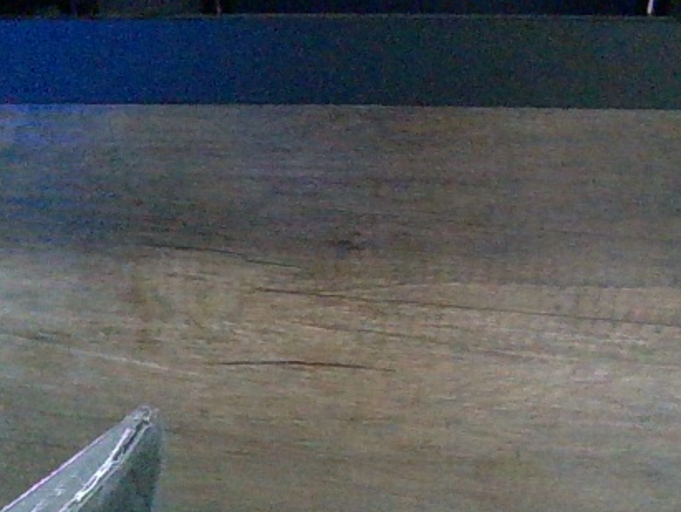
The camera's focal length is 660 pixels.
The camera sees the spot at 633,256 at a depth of 0.247 metres.
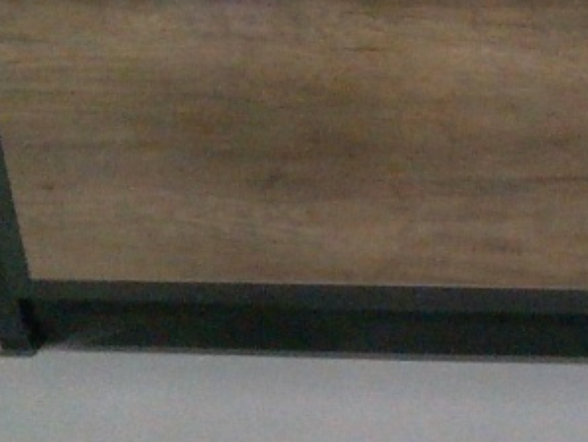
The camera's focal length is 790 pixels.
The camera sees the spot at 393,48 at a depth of 0.854 metres.
